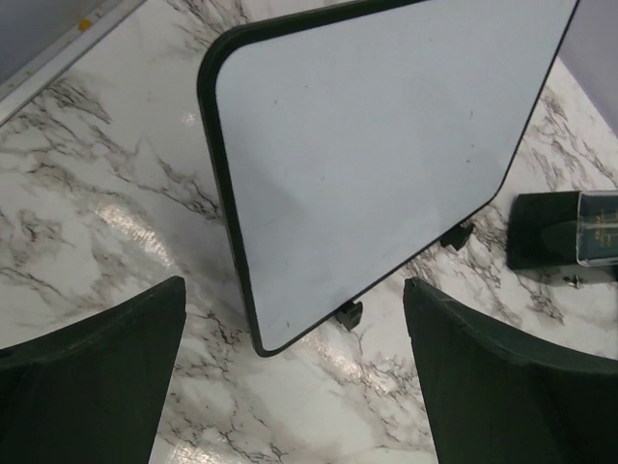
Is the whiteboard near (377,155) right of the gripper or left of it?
right
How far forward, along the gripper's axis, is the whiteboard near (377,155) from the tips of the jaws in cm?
approximately 9.2 cm
